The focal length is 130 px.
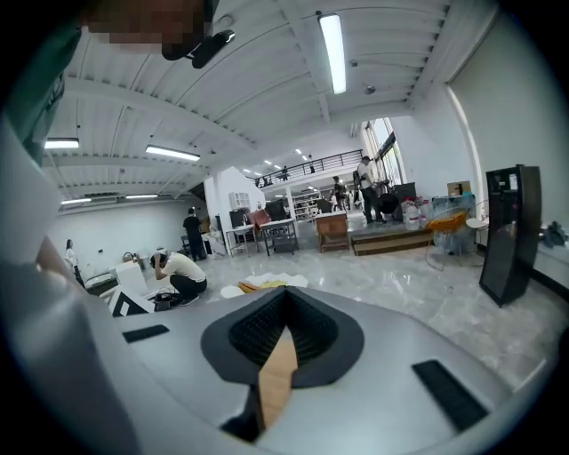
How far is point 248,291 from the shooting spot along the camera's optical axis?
3.911ft

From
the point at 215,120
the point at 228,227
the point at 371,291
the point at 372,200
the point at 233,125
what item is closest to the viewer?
the point at 371,291

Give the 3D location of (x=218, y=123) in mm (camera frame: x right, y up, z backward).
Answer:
(-1377, 1941, -2149)

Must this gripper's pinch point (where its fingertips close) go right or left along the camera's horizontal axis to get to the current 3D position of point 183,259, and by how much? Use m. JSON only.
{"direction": "left", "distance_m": 1.565}

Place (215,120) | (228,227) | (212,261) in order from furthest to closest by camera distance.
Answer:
(228,227) → (212,261) → (215,120)

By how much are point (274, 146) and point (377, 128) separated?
5.14m

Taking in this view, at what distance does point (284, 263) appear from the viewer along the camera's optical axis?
262.7cm

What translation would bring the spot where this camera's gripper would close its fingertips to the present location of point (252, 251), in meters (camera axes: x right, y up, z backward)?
(-1.071, -0.900, -3.952)

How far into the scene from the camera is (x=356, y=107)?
228.3 centimetres

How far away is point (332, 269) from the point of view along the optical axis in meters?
1.97

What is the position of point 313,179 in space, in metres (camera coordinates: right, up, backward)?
(1.385, 2.173, -6.939)

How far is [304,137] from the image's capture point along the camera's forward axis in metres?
2.90

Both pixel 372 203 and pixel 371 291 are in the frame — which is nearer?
pixel 371 291

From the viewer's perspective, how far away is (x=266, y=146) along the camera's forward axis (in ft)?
10.70

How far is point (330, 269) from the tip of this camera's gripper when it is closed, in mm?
2123

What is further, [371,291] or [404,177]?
[404,177]

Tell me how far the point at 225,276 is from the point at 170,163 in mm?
3441

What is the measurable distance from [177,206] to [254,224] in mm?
4439

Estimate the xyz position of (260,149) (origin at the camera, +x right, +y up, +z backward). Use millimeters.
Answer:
(-735, 1902, -3323)

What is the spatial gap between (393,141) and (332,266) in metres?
5.20

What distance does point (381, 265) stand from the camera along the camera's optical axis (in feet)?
5.54

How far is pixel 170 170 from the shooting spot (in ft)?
10.49

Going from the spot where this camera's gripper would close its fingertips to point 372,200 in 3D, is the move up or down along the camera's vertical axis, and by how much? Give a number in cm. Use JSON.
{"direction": "up", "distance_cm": 56.9}

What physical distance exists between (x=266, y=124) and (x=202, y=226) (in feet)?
13.28

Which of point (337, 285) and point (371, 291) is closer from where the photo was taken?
point (371, 291)

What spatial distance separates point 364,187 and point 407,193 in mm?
1087

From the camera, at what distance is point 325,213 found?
2903 mm
